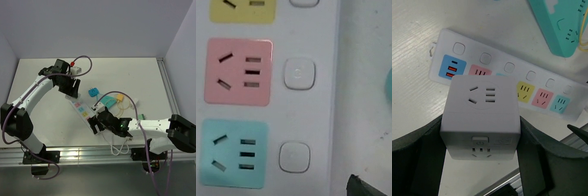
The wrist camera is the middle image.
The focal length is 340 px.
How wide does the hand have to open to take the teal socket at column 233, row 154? about 34 mm
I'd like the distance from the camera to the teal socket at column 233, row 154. about 171 mm
